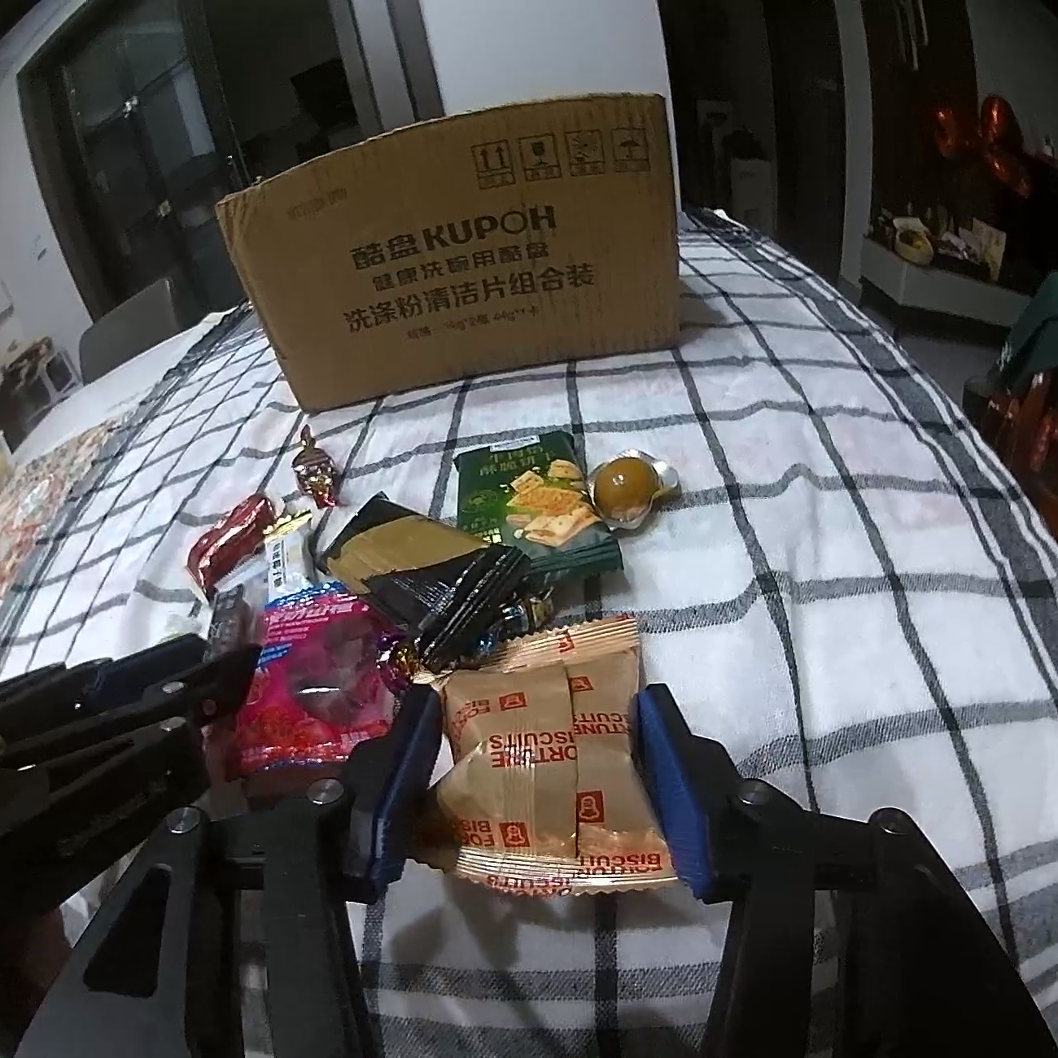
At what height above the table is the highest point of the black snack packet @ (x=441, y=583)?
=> 3.2cm
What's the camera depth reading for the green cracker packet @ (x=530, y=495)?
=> 17.2cm
